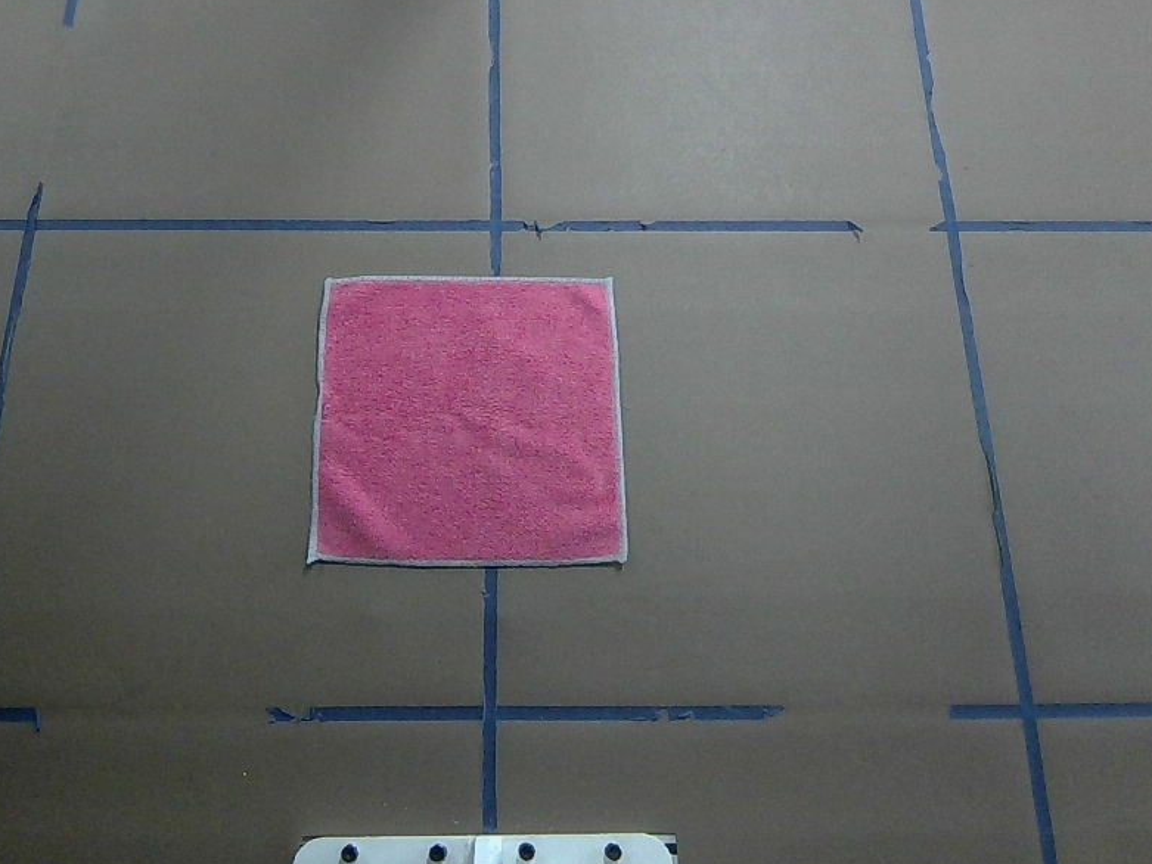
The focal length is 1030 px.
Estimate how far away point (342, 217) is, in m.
0.900
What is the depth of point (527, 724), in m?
0.756
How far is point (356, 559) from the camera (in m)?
0.794
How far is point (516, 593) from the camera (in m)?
0.786
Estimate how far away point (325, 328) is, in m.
0.858
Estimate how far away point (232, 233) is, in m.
0.893
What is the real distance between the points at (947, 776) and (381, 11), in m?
0.801
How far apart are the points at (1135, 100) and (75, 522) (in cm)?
98.9
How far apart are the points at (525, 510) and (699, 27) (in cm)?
49.1
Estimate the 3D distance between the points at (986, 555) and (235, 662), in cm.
57.8
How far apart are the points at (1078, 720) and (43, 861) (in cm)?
74.9
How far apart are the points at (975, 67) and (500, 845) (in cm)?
78.9
